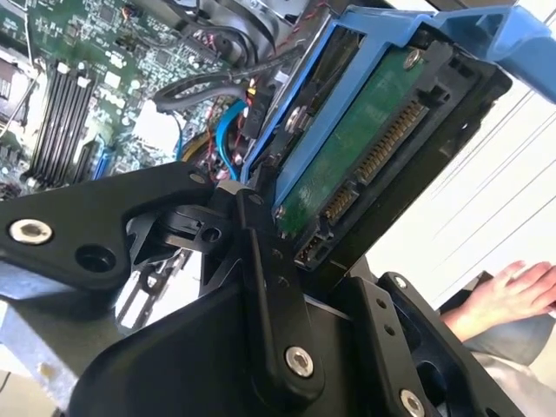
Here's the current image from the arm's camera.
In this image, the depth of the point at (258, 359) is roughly 7 cm.
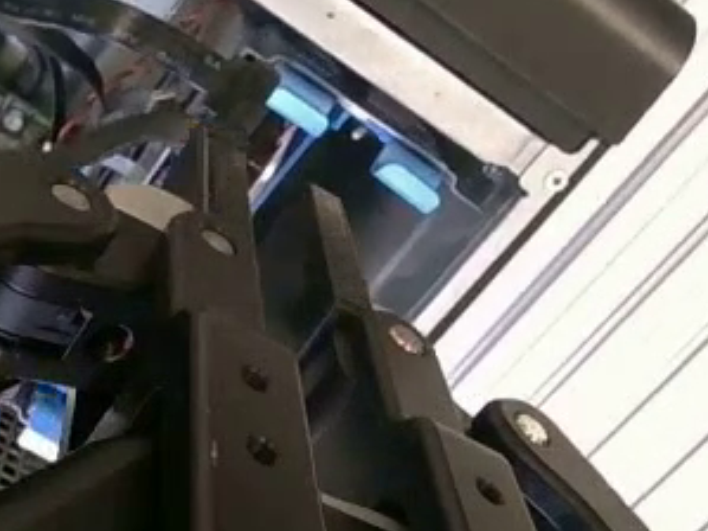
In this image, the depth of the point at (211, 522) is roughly 7 cm.
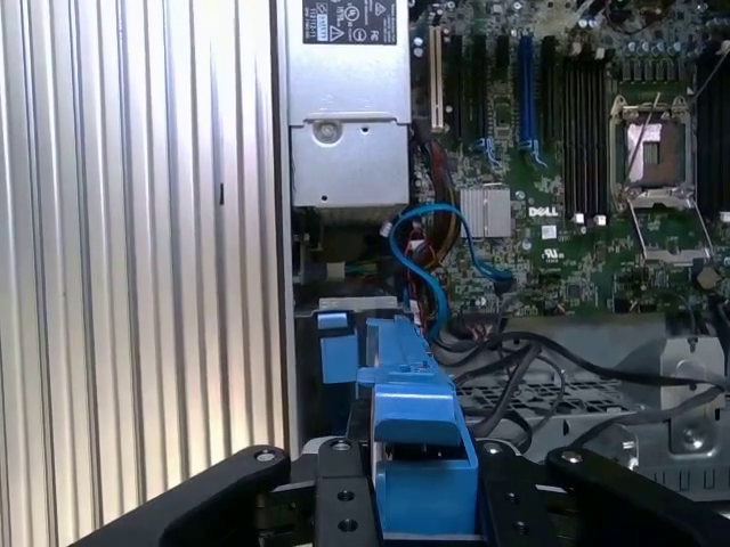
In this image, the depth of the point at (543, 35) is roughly 39 cm.
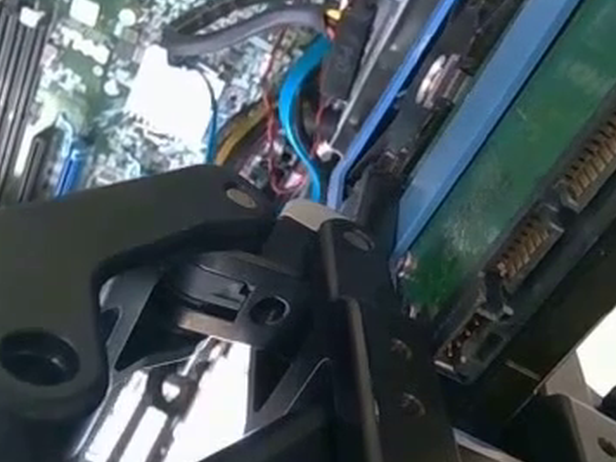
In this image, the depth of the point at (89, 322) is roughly 8 cm.
